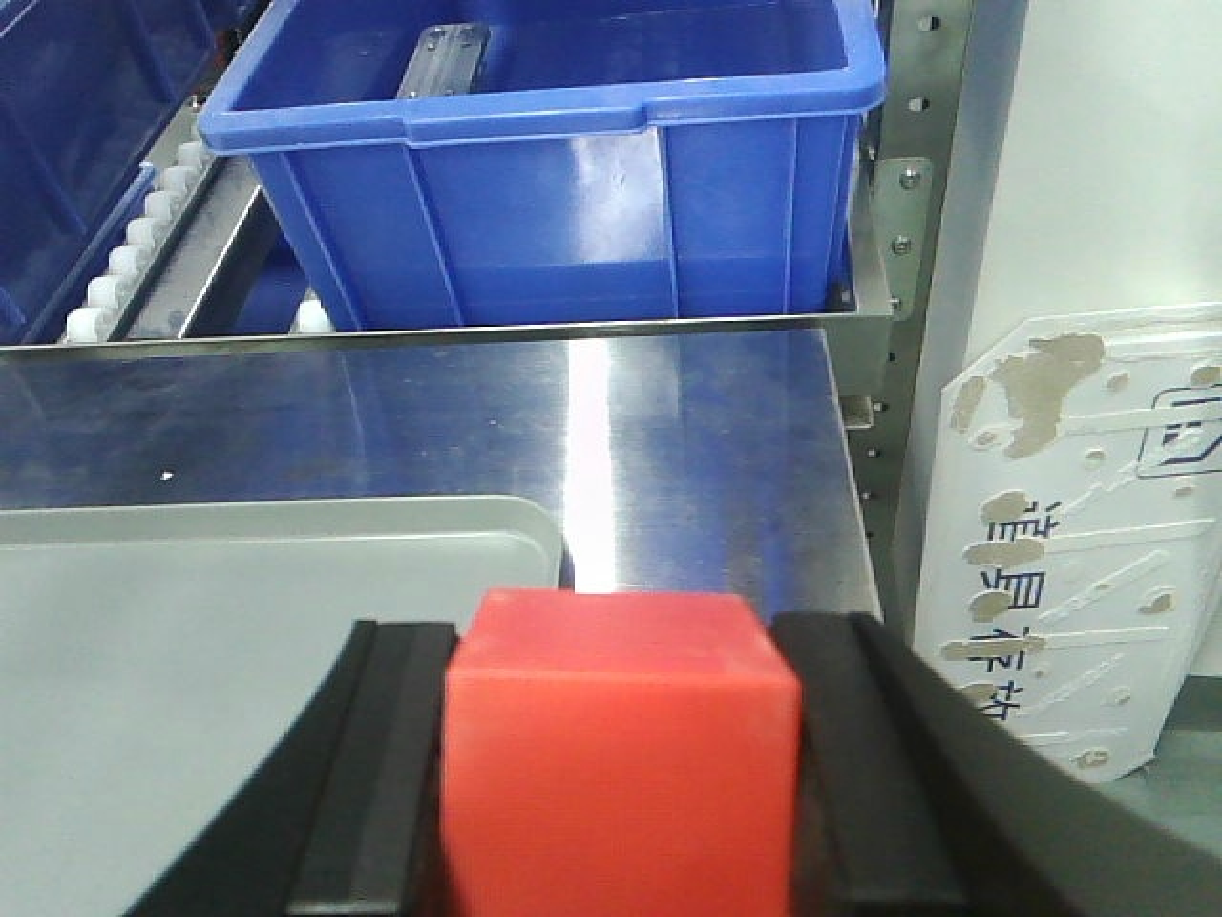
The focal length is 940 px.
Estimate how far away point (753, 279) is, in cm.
54.4
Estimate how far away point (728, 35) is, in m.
0.78
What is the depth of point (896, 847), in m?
0.08
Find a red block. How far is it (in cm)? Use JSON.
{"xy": [613, 753], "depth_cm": 8.9}
